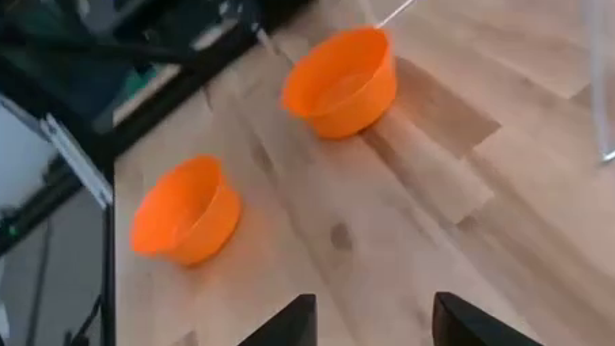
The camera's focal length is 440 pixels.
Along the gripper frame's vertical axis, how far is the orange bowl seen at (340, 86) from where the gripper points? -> up 0.041 m
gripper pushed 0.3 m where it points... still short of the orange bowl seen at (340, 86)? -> yes
